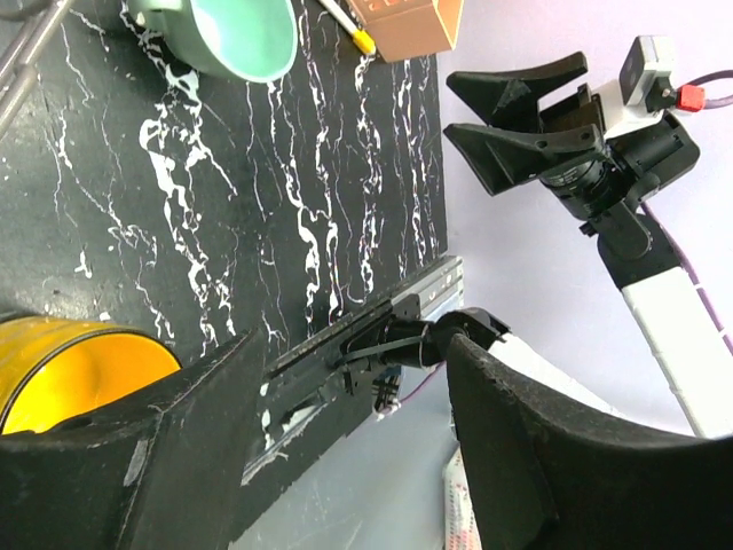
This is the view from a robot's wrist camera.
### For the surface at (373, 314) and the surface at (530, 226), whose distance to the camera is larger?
The surface at (530, 226).

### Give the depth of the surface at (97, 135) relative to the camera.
271 millimeters.

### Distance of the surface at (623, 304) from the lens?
697 millimeters.

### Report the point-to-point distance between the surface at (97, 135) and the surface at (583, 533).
308 millimeters.

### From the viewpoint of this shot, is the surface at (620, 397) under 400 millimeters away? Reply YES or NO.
NO.

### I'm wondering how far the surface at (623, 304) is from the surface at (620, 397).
162 millimeters.

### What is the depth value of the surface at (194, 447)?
88 millimeters.

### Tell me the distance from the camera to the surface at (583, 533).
63 millimeters.

